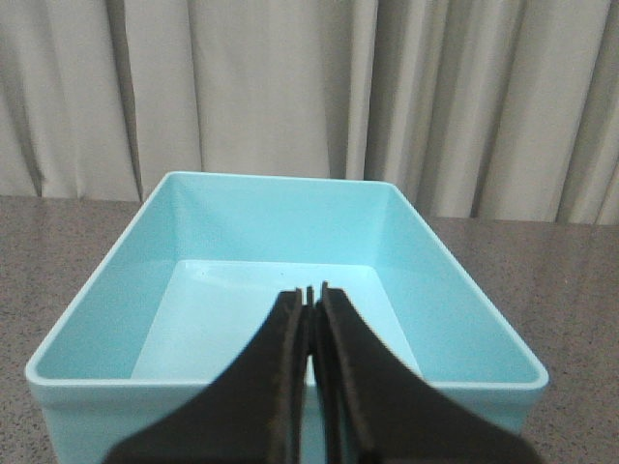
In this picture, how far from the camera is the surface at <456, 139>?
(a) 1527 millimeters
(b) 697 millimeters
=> (b) 697 millimeters
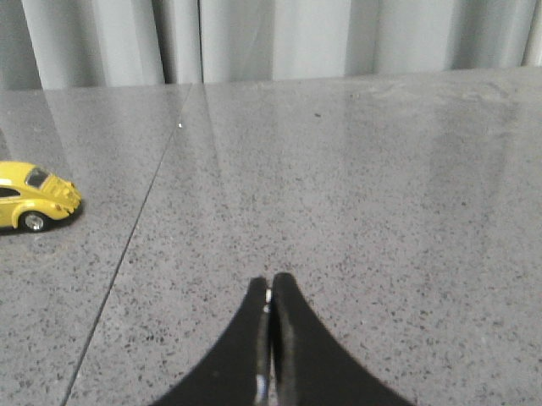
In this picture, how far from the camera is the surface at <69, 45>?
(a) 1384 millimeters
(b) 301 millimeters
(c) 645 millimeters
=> (c) 645 millimeters
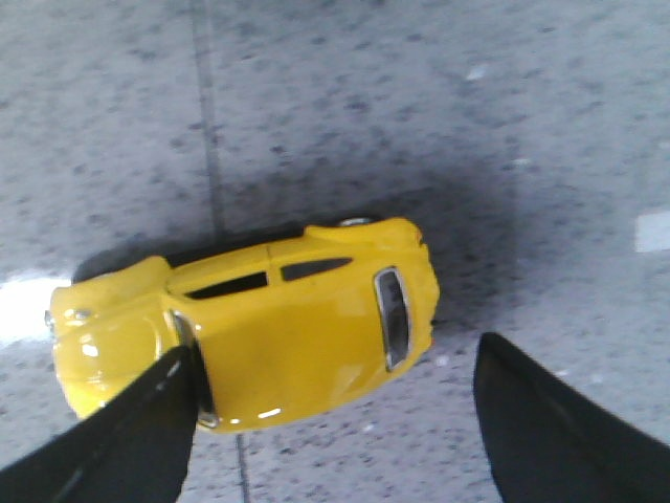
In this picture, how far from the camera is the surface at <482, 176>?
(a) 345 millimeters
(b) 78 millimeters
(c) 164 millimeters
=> (c) 164 millimeters
